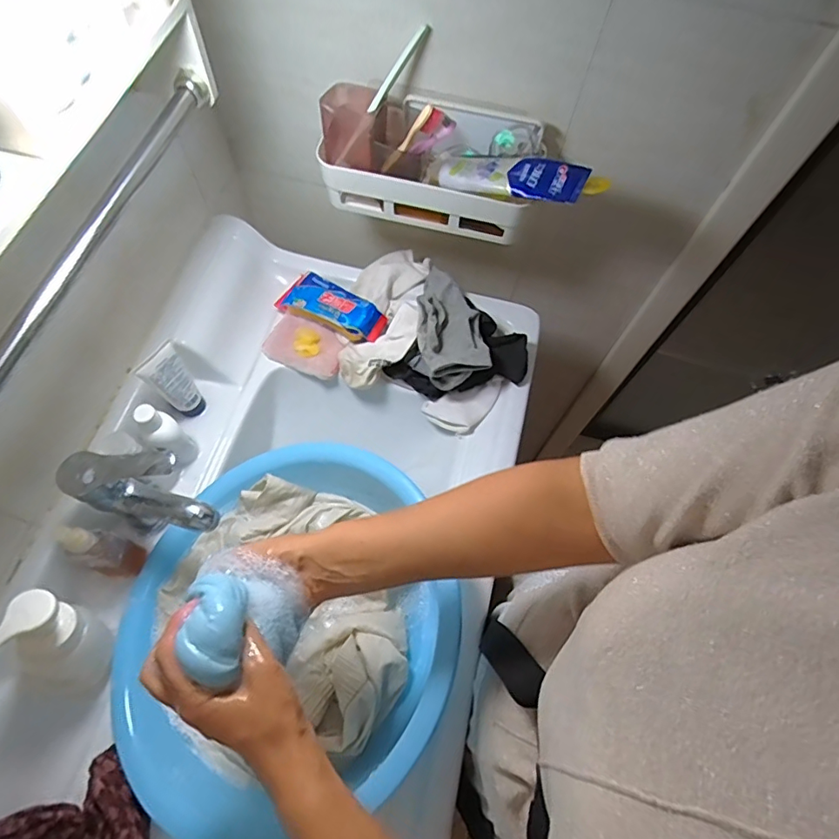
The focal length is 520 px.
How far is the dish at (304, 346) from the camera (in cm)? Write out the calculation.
Edges: (266, 337), (338, 367)
True size: about 11.1 cm
Size in pixels = sqrt((338 - 266)^2 + (367 - 337)^2) = 78 px
Depth = focal length * true size / size in pixels = 520 * 11.1 / 78 = 74.0 cm
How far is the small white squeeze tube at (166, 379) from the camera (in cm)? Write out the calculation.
Edges: (151, 355), (202, 412)
True size: about 9.2 cm
Size in pixels = sqrt((202 - 151)^2 + (412 - 355)^2) = 76 px
Depth = focal length * true size / size in pixels = 520 * 9.2 / 76 = 62.9 cm
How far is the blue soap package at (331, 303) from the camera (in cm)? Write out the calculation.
Edges: (288, 288), (385, 330)
True size: about 14.7 cm
Size in pixels = sqrt((385 - 288)^2 + (330 - 288)^2) = 106 px
Depth = focal length * true size / size in pixels = 520 * 14.7 / 106 = 72.1 cm
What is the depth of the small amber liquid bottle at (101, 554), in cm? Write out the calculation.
Edges: (57, 537), (143, 565)
True size: about 9.4 cm
Size in pixels = sqrt((143 - 57)^2 + (565 - 537)^2) = 90 px
Depth = focal length * true size / size in pixels = 520 * 9.4 / 90 = 54.3 cm
